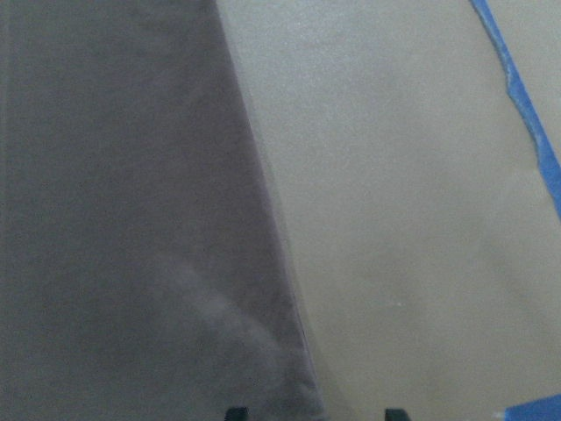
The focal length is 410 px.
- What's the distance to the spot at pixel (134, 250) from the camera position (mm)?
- Approximately 192 millimeters.
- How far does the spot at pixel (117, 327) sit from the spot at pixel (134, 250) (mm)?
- Straight line: 35 millimeters.
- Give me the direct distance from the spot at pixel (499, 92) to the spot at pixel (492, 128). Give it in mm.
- Approximately 20 millimeters.
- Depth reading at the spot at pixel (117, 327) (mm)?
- 183 millimeters or so.
